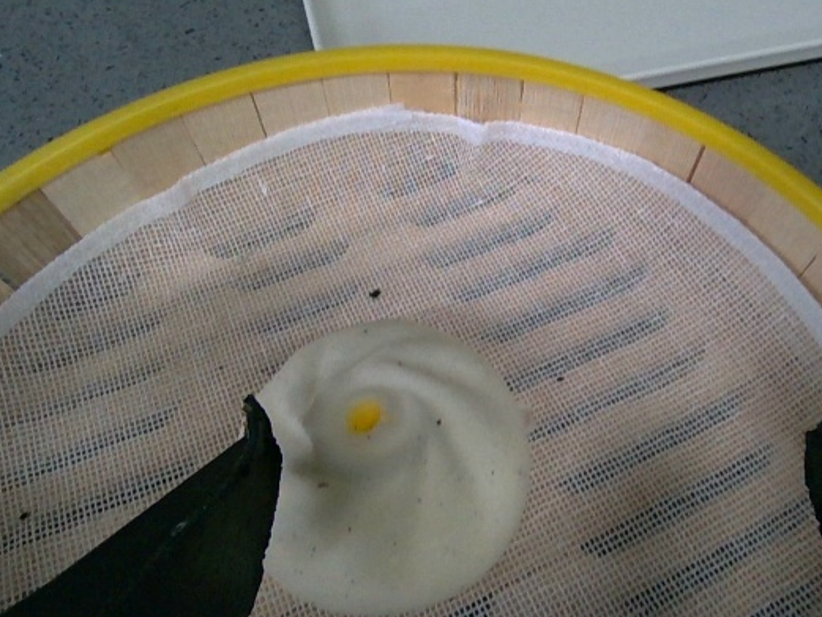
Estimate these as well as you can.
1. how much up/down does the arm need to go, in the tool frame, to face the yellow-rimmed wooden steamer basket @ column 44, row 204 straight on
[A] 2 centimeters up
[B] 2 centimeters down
[A] 2 centimeters up
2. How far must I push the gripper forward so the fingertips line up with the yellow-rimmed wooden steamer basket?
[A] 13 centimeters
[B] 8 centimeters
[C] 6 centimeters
[C] 6 centimeters
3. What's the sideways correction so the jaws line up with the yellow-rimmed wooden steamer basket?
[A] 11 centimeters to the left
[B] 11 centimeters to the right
[A] 11 centimeters to the left
